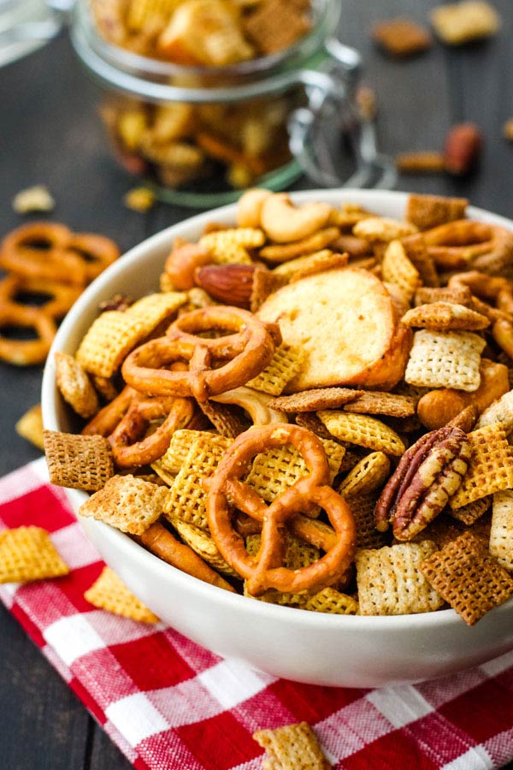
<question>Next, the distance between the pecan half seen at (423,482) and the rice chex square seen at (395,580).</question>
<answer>26 mm</answer>
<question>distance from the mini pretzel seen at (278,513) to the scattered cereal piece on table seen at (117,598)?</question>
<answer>88 mm</answer>
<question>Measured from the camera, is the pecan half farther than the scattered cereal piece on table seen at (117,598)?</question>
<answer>no</answer>
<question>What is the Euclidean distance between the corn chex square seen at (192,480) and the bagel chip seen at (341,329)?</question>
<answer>67 mm</answer>
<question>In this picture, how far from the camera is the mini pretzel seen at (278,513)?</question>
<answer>347 mm</answer>
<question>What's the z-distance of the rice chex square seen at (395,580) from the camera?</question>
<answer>346 mm</answer>
